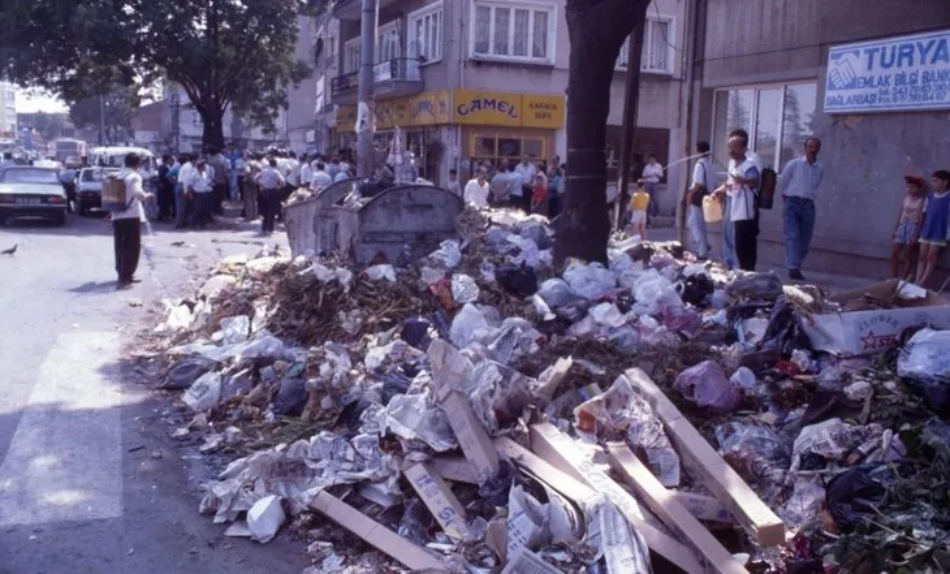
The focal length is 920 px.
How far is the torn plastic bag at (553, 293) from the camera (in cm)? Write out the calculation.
Endpoints: (545, 280), (567, 304)
Actual size ≈ 29.8 cm
Apparent size = √((567 - 545)² + (304 - 280)²) = 33 px
Distance = focal length × actual size / apparent size = 920 × 29.8 / 33 = 830.8 cm
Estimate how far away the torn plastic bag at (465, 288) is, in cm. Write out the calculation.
Endpoints: (462, 273), (462, 303)
Actual size ≈ 28.0 cm
Apparent size = 303 - 273 = 30 px
Distance = focal length × actual size / apparent size = 920 × 28.0 / 30 = 858.7 cm
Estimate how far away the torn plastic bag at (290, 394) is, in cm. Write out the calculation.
Endpoints: (290, 377), (290, 416)
Actual size ≈ 29.0 cm
Apparent size = 416 - 377 = 39 px
Distance = focal length × actual size / apparent size = 920 × 29.0 / 39 = 684.1 cm
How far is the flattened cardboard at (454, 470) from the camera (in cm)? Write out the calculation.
Endpoints: (430, 461), (479, 482)
Actual size ≈ 29.5 cm
Apparent size = √((479 - 430)² + (482 - 461)²) = 53 px
Distance = focal length × actual size / apparent size = 920 × 29.5 / 53 = 512.1 cm
